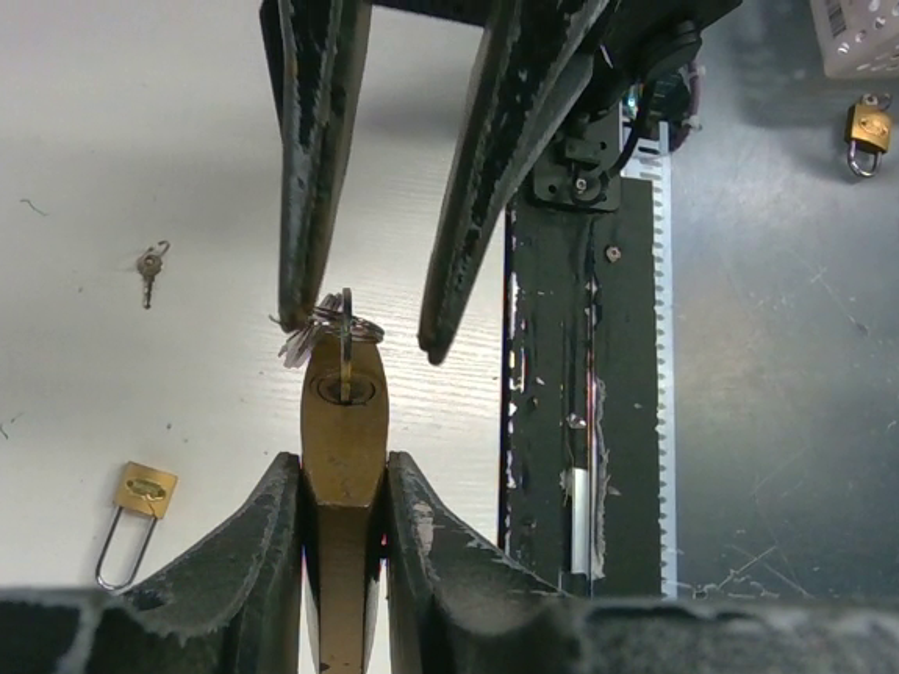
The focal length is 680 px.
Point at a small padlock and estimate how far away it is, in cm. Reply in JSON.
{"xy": [866, 121], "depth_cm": 54.4}
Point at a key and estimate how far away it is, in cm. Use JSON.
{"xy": [152, 258], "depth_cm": 41.8}
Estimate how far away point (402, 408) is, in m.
0.44
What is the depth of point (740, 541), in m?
0.48
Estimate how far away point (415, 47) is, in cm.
48.0
